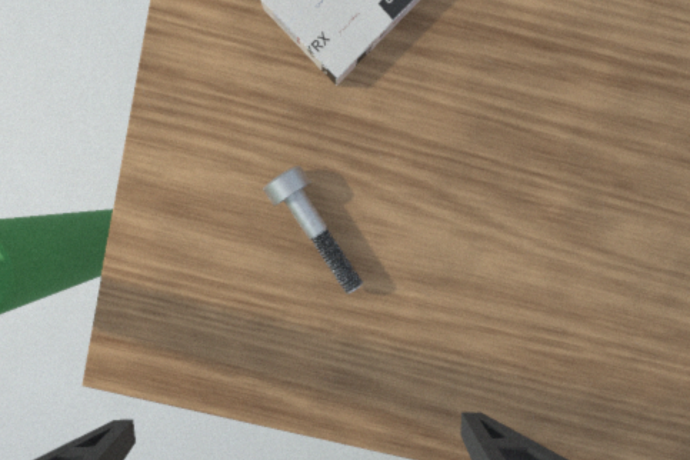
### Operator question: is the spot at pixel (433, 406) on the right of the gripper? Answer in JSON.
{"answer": true}

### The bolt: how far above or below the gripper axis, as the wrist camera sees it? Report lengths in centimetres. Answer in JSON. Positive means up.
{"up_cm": 1.6}

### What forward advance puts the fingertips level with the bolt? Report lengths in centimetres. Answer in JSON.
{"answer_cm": 26.6}

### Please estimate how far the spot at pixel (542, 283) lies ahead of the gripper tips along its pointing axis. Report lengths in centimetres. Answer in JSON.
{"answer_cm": 29.4}

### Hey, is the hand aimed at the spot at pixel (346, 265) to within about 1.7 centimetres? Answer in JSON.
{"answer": false}

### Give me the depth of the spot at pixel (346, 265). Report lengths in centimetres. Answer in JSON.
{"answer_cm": 37.2}

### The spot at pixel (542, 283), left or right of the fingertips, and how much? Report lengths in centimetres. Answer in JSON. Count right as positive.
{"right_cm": 20.4}

